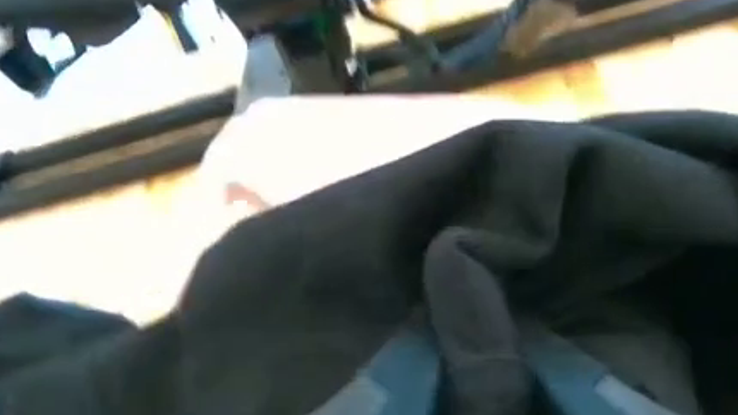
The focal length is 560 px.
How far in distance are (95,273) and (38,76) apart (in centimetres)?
21.9

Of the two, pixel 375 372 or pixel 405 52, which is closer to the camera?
pixel 375 372

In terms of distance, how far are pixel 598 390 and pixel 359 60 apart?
0.422m

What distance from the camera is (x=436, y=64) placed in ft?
1.474

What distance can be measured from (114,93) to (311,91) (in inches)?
9.65

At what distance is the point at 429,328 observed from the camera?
0.089 metres

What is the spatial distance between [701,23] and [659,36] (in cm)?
3.1

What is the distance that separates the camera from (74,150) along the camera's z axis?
536 mm

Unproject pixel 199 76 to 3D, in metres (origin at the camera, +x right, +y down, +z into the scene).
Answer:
(-0.160, -0.124, 0.546)

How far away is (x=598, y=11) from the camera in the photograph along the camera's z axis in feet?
1.468

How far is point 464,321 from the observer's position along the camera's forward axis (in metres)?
0.085

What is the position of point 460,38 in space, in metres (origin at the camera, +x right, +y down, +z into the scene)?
(0.079, -0.144, 0.480)

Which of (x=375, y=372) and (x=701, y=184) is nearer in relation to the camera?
(x=375, y=372)

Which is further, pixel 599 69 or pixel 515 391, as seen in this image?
pixel 599 69

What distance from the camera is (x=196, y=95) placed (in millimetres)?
528

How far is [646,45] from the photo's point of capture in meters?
0.415

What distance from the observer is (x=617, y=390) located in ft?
0.215
